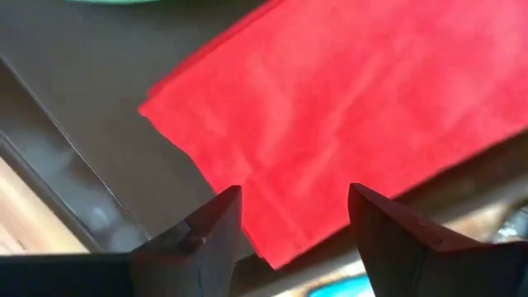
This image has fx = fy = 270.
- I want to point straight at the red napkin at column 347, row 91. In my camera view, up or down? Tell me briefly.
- In the picture, up.
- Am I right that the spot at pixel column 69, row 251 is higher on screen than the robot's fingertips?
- No.
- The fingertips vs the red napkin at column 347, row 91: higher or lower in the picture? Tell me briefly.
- In the picture, the fingertips appear lower than the red napkin at column 347, row 91.
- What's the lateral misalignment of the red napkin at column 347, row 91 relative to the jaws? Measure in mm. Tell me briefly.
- Estimate: 28mm right.
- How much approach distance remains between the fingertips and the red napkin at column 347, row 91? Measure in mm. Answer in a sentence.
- That'd be 37mm.
